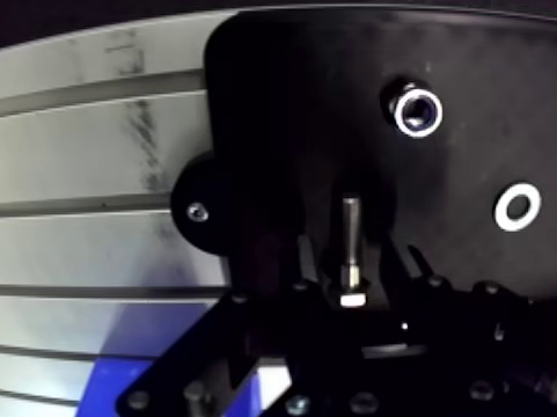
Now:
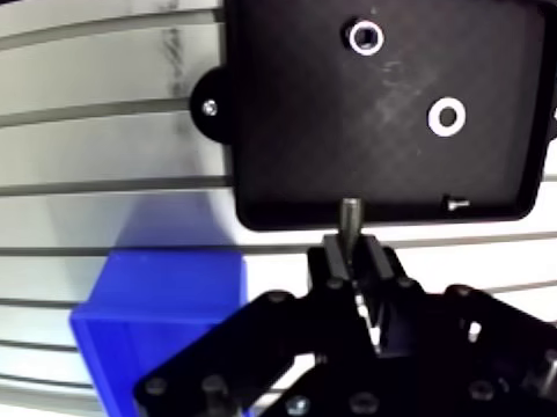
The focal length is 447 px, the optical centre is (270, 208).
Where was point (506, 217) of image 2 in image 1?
out of view
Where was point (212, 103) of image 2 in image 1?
[200, 207]
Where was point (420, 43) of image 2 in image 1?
[490, 112]
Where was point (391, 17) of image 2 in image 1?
[452, 79]
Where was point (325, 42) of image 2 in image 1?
[359, 116]
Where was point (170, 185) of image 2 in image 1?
[159, 294]
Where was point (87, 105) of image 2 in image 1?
[45, 199]
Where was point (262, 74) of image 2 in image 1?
[268, 164]
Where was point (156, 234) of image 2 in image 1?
[148, 344]
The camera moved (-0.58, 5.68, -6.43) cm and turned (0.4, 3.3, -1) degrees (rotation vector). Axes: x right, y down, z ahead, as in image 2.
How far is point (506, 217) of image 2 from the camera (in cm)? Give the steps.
In image 1: out of view, so can't triangulate
Estimated depth ≈ 26.5 cm
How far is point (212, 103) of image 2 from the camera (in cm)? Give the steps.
In image 1: (200, 207)
Lens distortion: small
With the camera's turn undone = (200, 207) rotated by (-0.4, -3.3, 1) degrees = (173, 209)
Disparity in y = 209 − 103 = 106 px
Pixels from centre = 209 − 208 = 1 px
Depth = (focal length × move down − pixels from centre × move ahead) ÷ disparity = (447 × 5.68 − 1 × (-6.43)) ÷ 106 = (2538.96 − (-6.43)) ÷ 106 = 2545.39 ÷ 106 = 24.0 cm
